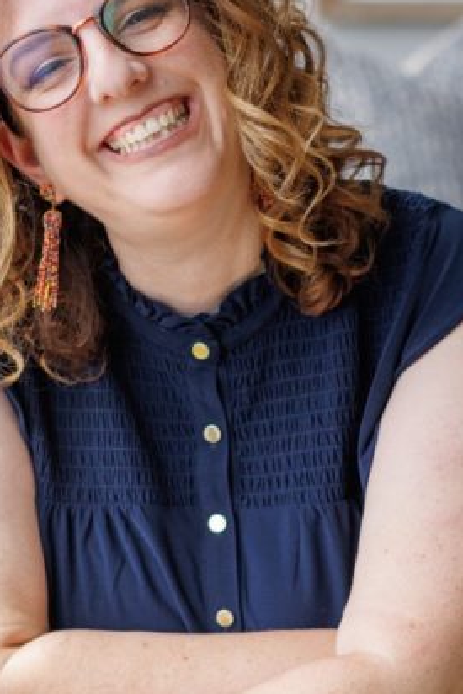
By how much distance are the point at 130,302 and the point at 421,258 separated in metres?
0.24

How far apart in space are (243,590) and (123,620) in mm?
95

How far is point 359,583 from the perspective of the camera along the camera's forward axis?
1.45 metres

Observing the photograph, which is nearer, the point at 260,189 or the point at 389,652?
the point at 389,652

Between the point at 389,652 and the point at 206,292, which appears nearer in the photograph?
the point at 389,652

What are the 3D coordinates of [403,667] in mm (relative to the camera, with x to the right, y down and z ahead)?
(115, 215, 1351)

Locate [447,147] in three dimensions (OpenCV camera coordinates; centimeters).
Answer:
(37, -34, 351)

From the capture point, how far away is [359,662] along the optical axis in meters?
1.35

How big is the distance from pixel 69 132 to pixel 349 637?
443mm

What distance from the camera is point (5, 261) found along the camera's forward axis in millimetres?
1598

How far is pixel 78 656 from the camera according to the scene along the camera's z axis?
1.39 meters

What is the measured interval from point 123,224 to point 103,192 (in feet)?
0.12

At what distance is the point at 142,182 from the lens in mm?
1550

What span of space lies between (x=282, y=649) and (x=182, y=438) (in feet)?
0.79

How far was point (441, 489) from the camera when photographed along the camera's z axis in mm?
1455

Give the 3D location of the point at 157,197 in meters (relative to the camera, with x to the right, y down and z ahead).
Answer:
(-0.06, -0.11, 1.55)

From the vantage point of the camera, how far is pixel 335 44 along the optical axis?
3.73 meters

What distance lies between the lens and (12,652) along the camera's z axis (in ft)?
4.62

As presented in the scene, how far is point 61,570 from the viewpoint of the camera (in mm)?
1563

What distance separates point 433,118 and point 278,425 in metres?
2.01
